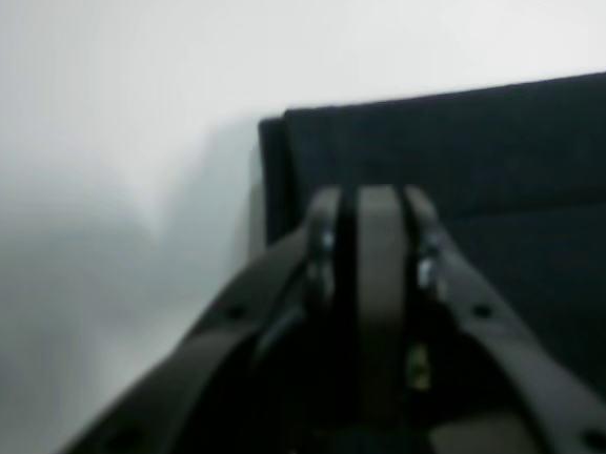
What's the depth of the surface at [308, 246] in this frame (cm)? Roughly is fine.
10 cm
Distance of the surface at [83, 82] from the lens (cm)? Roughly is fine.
22 cm
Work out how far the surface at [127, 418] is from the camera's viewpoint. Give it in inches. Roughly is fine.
3 in
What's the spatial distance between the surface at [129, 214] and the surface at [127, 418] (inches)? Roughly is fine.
6 in
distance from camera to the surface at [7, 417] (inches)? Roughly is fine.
9 in
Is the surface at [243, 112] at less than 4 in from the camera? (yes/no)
no
